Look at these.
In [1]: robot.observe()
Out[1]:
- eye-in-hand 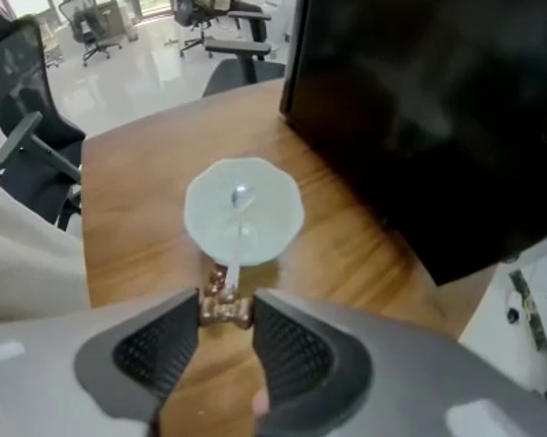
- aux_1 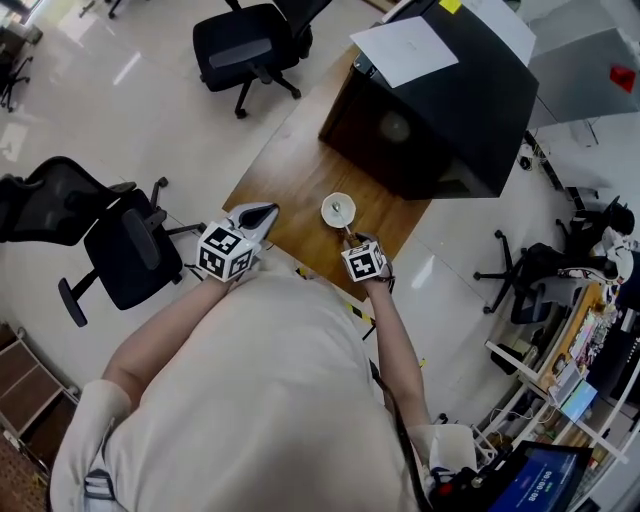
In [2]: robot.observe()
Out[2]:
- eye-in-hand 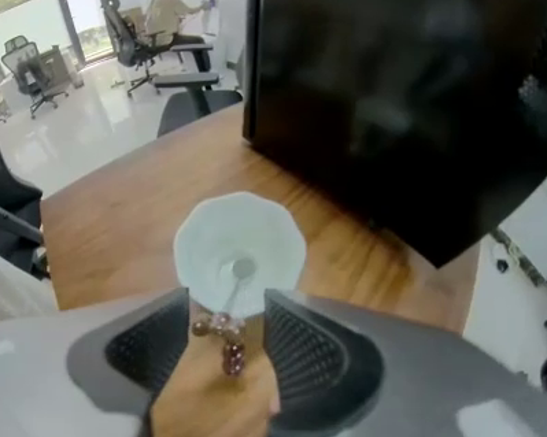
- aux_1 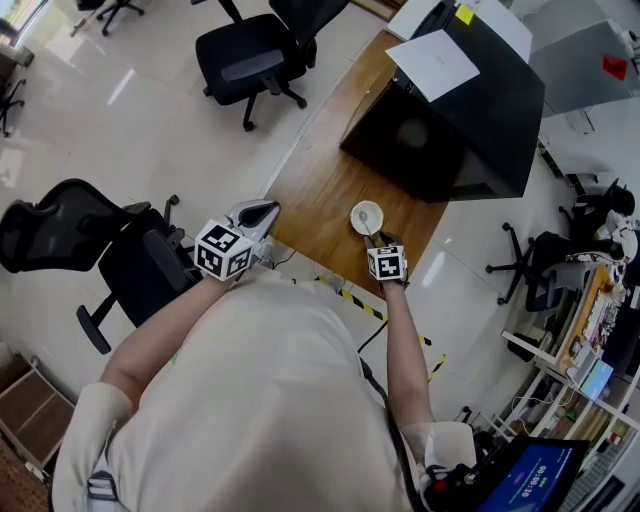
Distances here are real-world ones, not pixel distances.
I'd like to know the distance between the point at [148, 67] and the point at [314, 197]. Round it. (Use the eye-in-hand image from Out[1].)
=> 106 inches.
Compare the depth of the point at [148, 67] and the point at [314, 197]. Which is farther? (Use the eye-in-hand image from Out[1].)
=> The point at [148, 67].
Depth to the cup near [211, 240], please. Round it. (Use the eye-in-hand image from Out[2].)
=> 7 inches.
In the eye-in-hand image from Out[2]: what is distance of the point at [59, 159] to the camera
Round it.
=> 47 inches.
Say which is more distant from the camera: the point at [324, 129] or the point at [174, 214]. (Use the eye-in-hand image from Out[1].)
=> The point at [324, 129].
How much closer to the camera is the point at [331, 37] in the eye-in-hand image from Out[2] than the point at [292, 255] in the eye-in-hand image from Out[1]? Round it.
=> 4 inches.
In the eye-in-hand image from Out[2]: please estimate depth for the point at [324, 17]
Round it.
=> 6 inches.
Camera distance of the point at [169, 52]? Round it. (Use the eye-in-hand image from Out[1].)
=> 76 inches.
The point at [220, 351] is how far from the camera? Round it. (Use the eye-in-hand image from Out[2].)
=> 7 inches.
